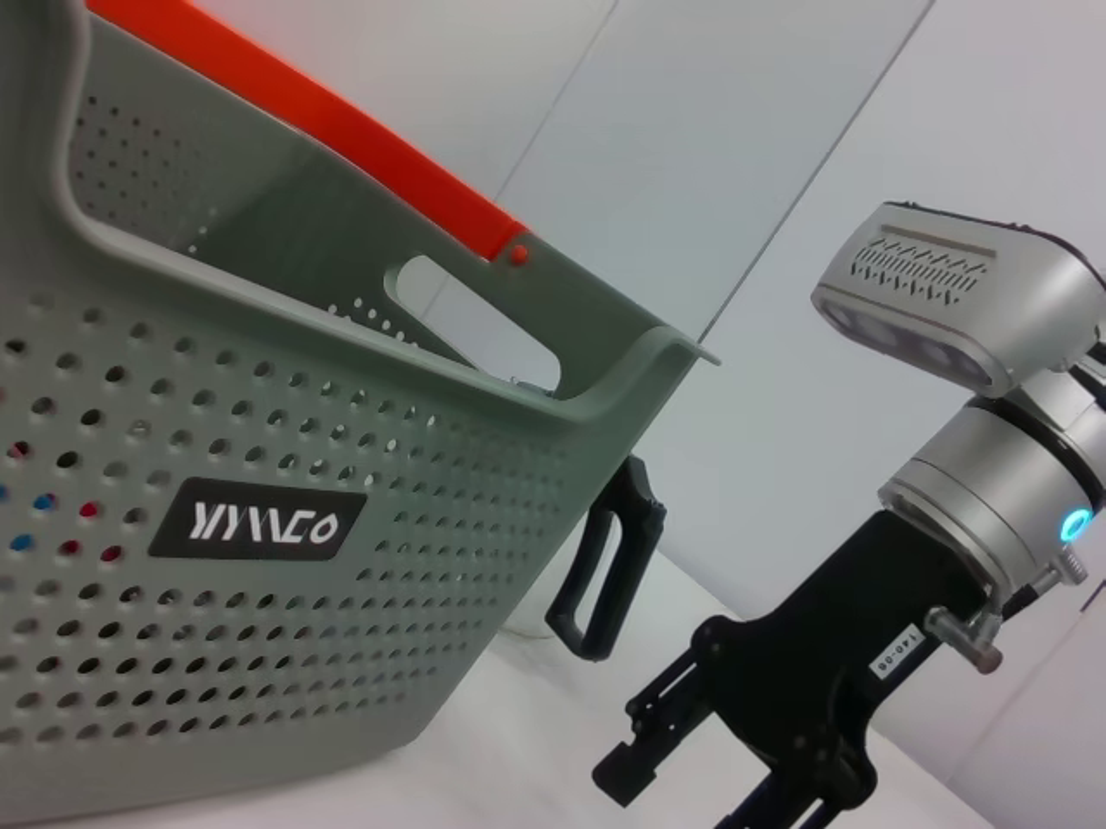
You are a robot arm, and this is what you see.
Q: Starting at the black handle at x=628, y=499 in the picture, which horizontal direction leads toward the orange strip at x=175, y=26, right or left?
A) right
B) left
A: B
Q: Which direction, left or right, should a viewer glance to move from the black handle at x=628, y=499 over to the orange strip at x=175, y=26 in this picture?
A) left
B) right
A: A
